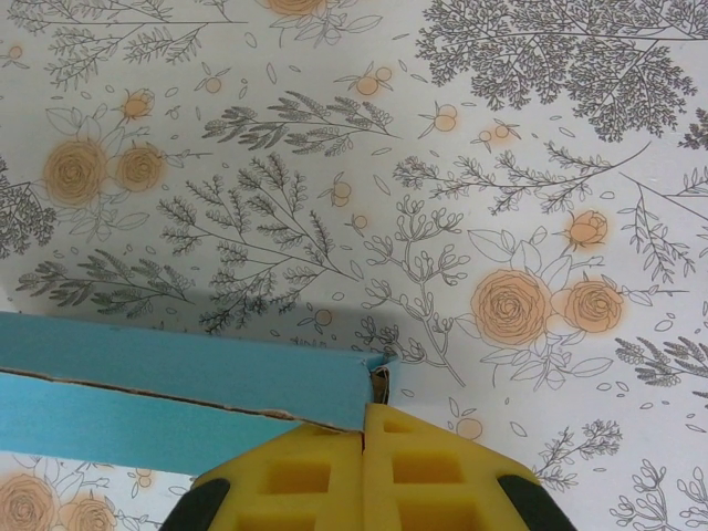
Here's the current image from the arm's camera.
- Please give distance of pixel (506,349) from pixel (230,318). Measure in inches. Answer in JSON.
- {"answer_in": 5.8}
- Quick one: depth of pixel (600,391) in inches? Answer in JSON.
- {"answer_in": 8.4}
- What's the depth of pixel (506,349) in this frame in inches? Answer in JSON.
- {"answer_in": 8.7}
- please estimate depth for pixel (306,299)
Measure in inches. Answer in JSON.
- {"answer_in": 9.2}
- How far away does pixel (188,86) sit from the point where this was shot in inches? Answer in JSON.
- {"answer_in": 9.9}
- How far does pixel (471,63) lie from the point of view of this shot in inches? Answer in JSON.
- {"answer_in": 9.2}
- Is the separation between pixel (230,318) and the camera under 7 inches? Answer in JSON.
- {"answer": false}
